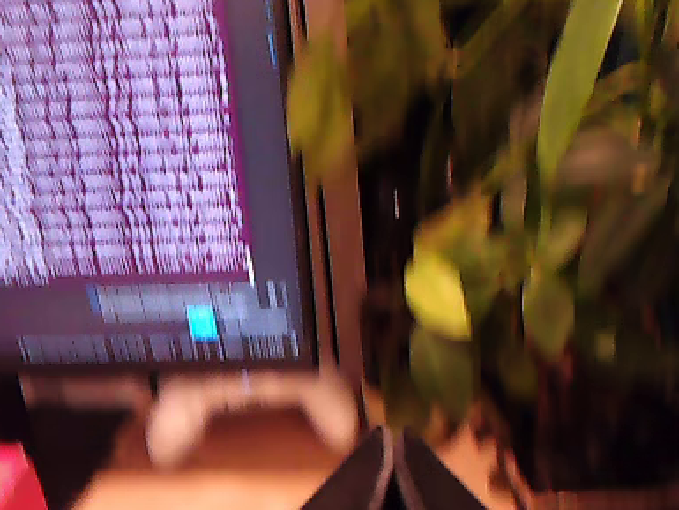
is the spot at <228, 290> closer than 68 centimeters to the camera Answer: Yes.
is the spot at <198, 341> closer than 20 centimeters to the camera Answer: No.
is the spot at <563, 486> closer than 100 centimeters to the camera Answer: Yes.
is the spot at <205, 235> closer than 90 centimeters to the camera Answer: Yes.
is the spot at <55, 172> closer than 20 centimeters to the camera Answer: No.
